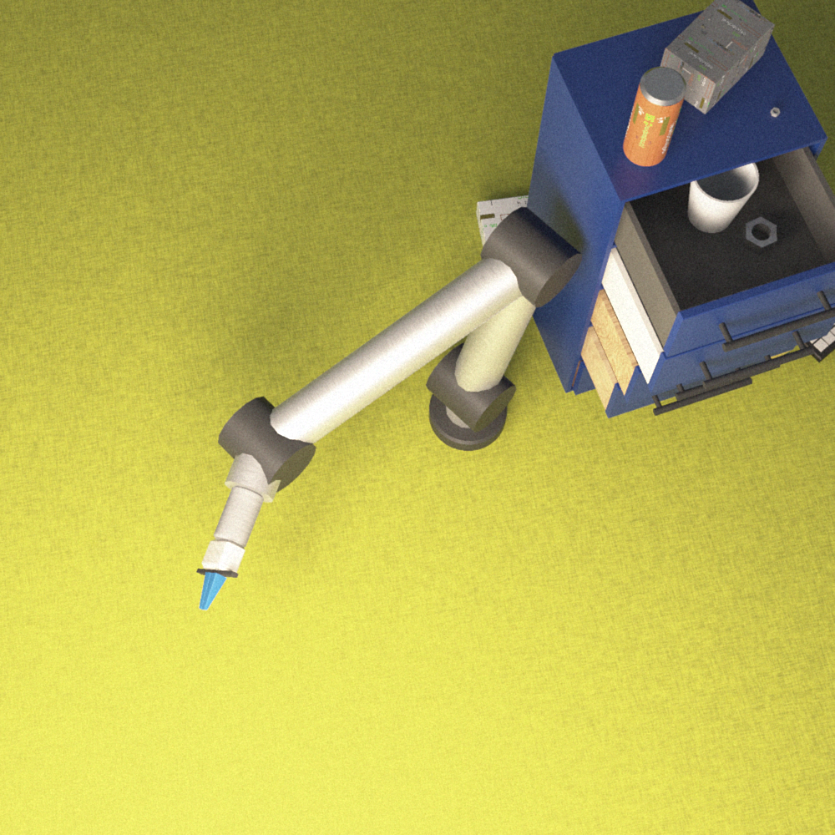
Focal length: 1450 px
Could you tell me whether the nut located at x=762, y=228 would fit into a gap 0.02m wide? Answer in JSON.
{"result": false}

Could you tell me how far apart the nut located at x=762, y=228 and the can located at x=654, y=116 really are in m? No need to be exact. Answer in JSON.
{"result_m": 0.3}

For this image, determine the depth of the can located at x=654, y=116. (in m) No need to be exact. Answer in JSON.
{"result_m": 1.7}

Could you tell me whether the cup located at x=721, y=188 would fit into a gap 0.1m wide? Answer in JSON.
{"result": true}

